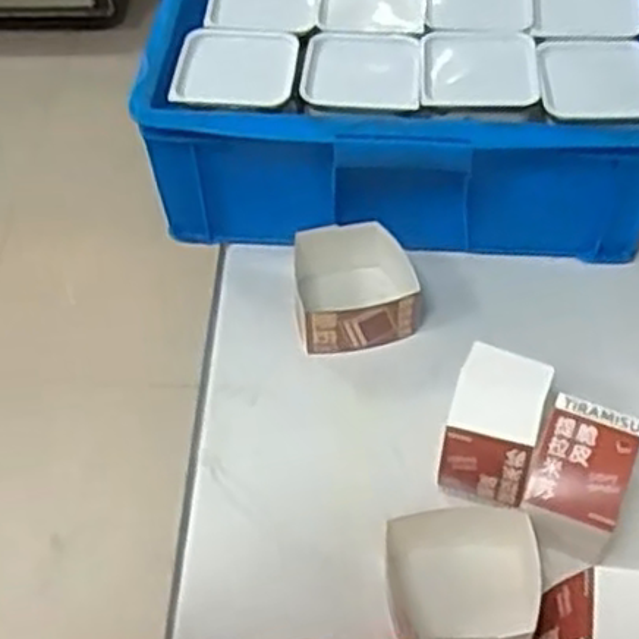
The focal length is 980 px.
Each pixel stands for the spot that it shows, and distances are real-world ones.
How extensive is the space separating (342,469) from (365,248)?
0.190m

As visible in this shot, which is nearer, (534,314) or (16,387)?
(534,314)

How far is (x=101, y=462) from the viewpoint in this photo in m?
2.140

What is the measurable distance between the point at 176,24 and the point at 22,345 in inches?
60.17

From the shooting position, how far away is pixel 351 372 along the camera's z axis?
779 millimetres

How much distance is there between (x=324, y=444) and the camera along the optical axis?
0.728m

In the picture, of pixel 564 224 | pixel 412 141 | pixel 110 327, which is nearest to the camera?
pixel 412 141

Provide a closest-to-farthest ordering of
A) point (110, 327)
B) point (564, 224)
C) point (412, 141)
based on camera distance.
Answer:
1. point (412, 141)
2. point (564, 224)
3. point (110, 327)

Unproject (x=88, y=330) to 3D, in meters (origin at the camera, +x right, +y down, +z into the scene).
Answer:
(-0.493, 0.022, 2.114)

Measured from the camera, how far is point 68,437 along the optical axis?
7.065ft

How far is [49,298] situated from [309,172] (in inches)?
59.66

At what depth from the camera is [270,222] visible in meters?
0.808

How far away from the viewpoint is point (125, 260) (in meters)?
2.031

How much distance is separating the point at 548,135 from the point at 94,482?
1.634 metres

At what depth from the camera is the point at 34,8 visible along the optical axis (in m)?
2.368

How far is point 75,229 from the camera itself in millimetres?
2061

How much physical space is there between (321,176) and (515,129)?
0.498 ft

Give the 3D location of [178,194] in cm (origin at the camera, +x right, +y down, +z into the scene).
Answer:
(-11.4, -10.2, 79.3)

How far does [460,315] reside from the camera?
2.660ft

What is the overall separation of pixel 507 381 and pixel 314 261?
224 millimetres

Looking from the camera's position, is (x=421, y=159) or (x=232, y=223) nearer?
(x=421, y=159)

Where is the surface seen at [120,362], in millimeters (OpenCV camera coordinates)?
(-413, 89, 2061)

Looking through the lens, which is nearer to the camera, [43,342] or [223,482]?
[223,482]
